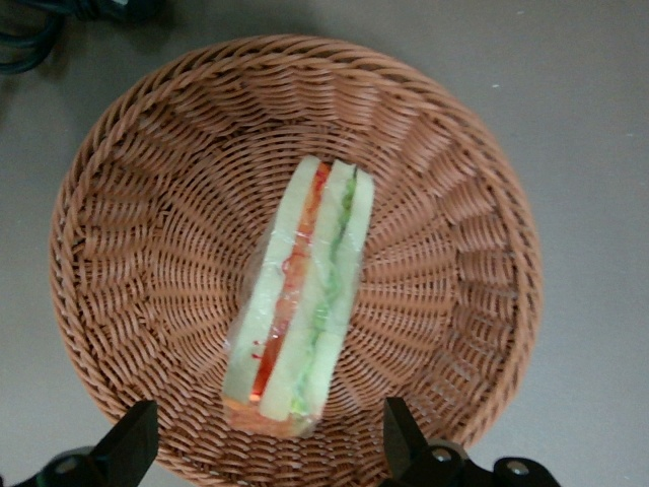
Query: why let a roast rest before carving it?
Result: Resting lets the juices settle back into the meat so less runs out when you cut it.
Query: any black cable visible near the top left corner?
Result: Yes, there's a black cable in the top left corner.
Query: Tell me the distance between the camera and the basket near (133, 255). [mm] Roughly is fine. Format: JSON
Result: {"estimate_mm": 254}
Query: Along the viewing direction, how far away is pixel (44, 112) (mm)? Roughly is fine. Format: JSON
Result: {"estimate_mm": 266}
Query: Compare pixel (179, 338) with pixel (293, 417): which one is closer to the camera? Format: JSON
Result: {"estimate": "pixel (293, 417)"}
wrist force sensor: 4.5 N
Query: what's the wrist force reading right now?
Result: 4.5 N
Query: Can you tell how far pixel (47, 340) is from the camera (mm)? Roughly is fine. Format: JSON
Result: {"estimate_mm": 301}
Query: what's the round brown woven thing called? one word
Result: Basket
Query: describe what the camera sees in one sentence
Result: A wrapped sandwich lies in a round woven basket on a grey surface, with black gripper fingers at the bottom edge and a black cable at the top left.
